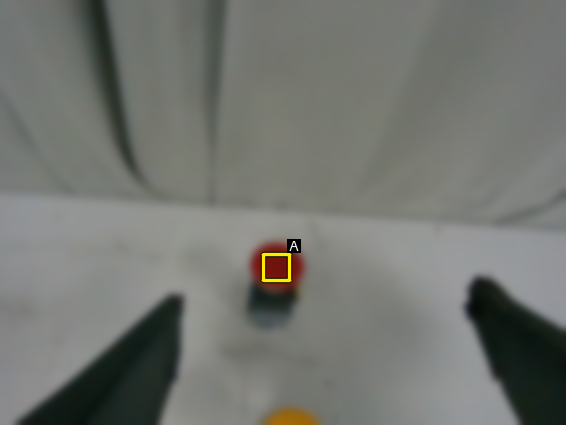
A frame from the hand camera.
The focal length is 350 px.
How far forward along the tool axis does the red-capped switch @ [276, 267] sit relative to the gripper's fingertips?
About 12.3 centimetres, forward only.
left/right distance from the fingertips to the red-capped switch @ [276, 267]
My estimate is 1.4 centimetres to the left.
